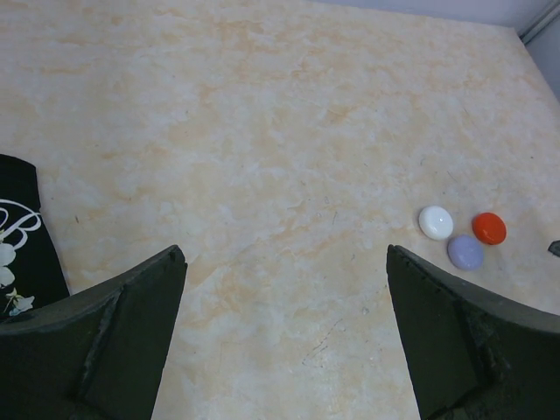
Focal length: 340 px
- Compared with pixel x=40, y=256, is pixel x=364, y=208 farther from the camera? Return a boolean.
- True
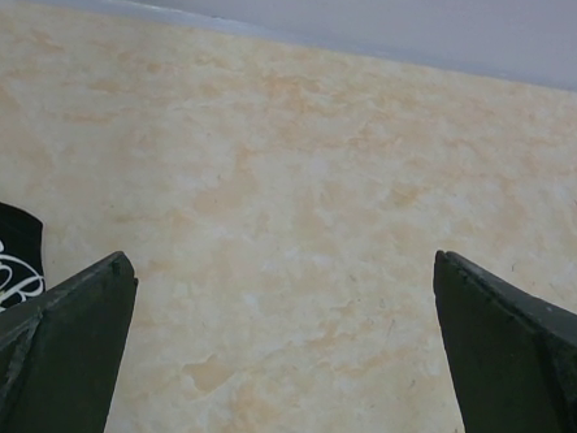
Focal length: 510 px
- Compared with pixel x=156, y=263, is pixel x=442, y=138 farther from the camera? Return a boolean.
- True
